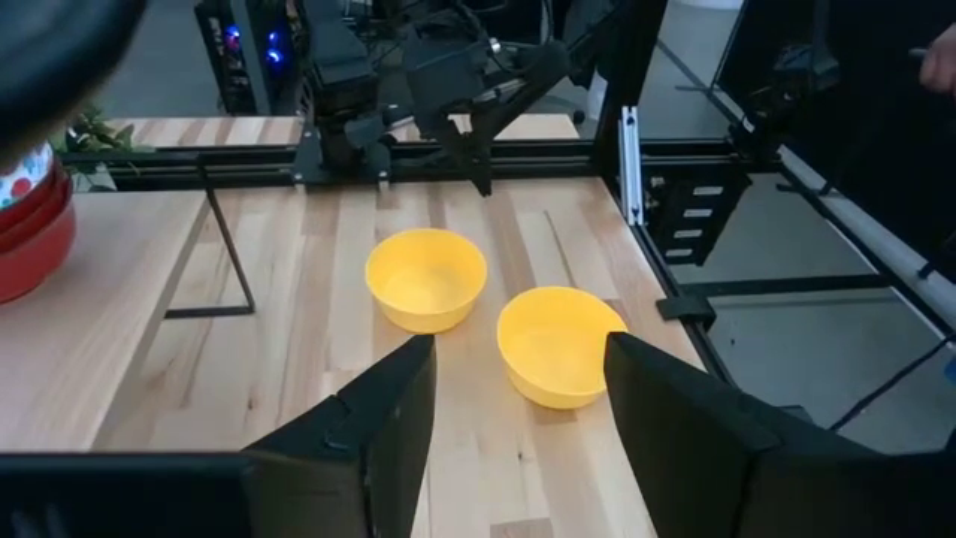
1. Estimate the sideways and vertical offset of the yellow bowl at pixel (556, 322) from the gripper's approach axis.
right 6.3 centimeters, down 15.4 centimeters
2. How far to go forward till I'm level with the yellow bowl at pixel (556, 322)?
approximately 34.0 centimeters
